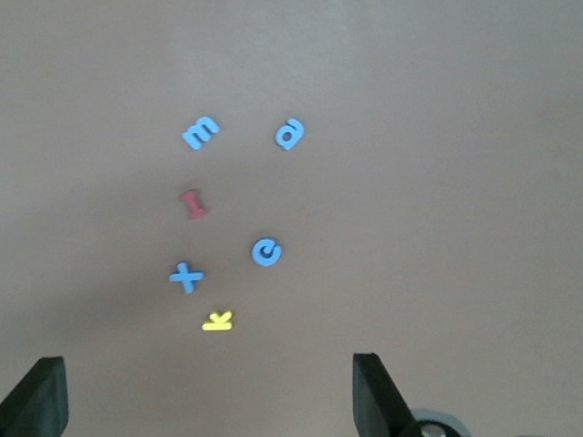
Q: The gripper stays where it is. In which sideways direction in the picture should the dark red letter at (195,202) be moved to line up with it?
A: right
Q: To bring the dark red letter at (195,202) over to the yellow letter at (217,322), does the robot need to move it down or up in the image?
A: down
Q: If we drive the gripper forward 30 in, do the fingertips stop short of the point where they'd be even with the dark red letter at (195,202)?
A: Nope.
